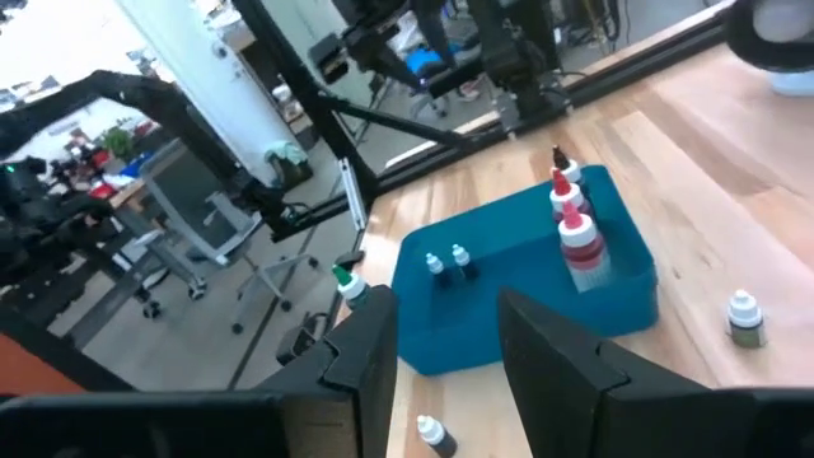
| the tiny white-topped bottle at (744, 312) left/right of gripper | Right |
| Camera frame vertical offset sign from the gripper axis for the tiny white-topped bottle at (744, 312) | Down |
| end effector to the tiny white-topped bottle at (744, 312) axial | 14.6 centimetres |
